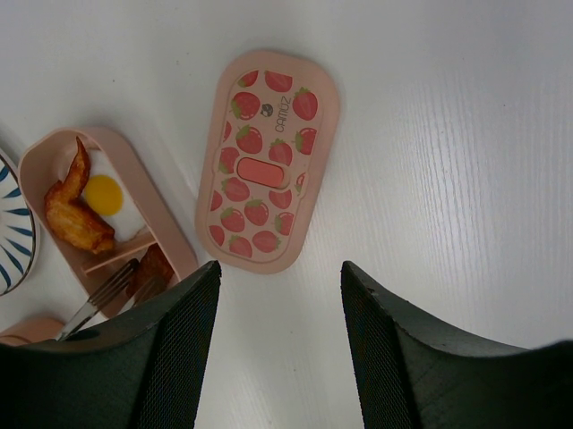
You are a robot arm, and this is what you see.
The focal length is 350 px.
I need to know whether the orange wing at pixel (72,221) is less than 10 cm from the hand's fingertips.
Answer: no
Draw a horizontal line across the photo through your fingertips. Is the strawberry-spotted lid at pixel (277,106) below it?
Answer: no
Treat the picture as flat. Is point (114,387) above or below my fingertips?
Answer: below
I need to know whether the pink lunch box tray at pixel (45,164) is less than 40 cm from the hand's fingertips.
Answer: yes
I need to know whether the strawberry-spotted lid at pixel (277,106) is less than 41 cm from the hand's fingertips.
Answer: yes
